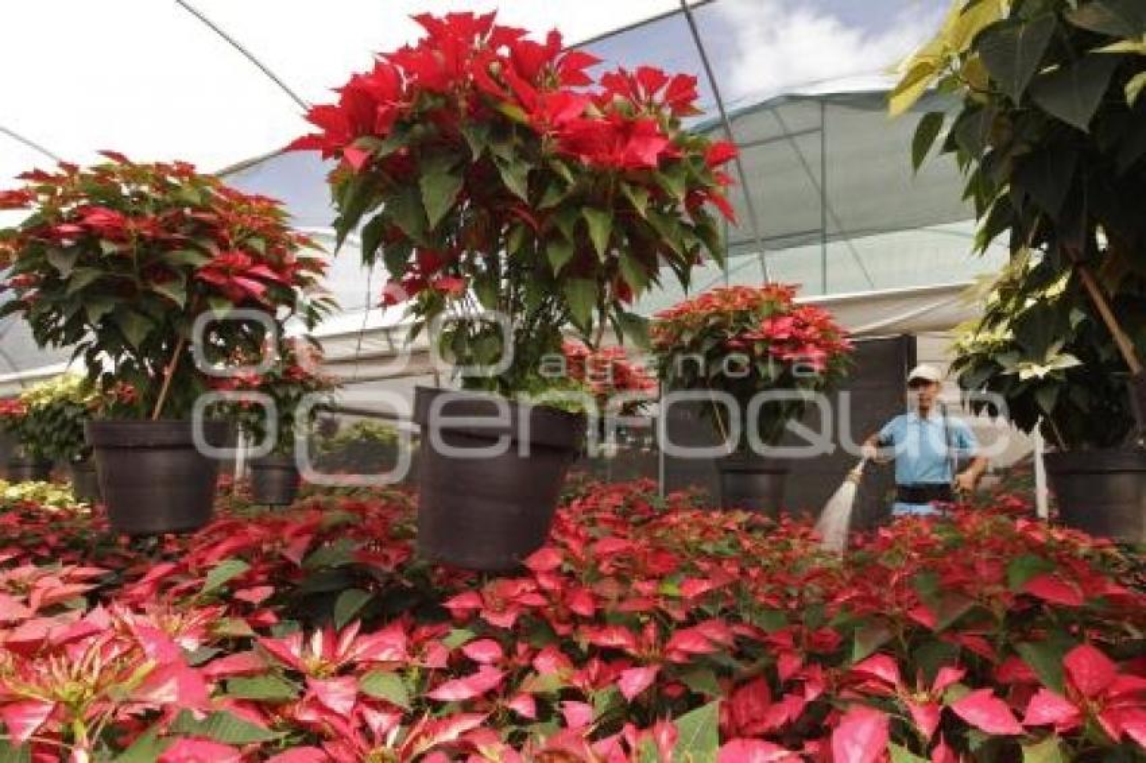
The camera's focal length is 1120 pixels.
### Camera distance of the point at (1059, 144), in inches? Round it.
about 57 inches

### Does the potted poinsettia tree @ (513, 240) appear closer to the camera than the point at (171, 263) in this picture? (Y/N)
Y

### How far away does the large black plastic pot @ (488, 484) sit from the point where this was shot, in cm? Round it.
about 188 centimetres

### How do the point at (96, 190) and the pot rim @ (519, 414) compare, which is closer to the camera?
the pot rim @ (519, 414)

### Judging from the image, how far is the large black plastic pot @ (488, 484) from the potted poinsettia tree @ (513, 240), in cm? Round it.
about 41 centimetres

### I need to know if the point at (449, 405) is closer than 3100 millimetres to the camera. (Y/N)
Y

